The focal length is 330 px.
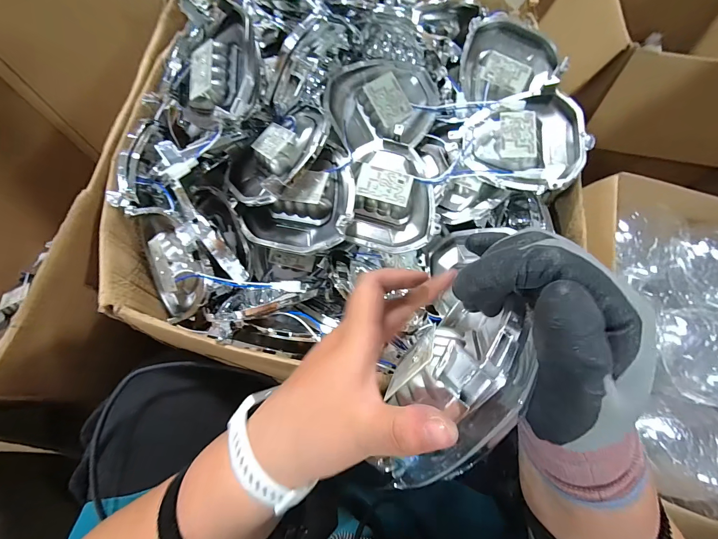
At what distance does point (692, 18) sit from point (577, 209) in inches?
48.40

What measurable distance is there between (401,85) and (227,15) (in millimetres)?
215

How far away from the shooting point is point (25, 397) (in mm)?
324

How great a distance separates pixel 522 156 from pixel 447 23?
329 mm

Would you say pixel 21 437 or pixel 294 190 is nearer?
pixel 294 190

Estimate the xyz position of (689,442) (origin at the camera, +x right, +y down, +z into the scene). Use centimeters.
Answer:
(49.6, 25.9, 49.0)

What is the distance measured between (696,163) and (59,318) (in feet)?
4.251

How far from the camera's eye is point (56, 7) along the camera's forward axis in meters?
0.647

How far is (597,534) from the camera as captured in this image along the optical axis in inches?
7.23

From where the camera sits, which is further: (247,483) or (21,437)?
(21,437)

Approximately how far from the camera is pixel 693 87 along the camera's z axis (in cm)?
69.6

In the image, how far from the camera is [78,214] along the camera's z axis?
1.175 feet

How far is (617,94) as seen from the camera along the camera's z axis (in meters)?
0.742

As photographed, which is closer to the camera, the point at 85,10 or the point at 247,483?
the point at 247,483

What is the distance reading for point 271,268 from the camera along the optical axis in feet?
1.486

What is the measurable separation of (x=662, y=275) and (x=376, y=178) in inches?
21.69

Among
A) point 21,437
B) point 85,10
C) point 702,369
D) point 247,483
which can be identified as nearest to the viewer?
point 247,483

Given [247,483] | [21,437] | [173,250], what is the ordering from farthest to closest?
[21,437], [173,250], [247,483]

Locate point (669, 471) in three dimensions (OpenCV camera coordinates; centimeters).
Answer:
(47.6, 30.9, 50.2)

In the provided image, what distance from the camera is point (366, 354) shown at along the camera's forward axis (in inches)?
6.98

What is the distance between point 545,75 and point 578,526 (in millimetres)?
522

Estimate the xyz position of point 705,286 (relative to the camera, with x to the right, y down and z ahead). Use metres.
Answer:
(0.542, 0.026, 0.512)

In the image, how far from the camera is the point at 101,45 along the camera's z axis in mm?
709
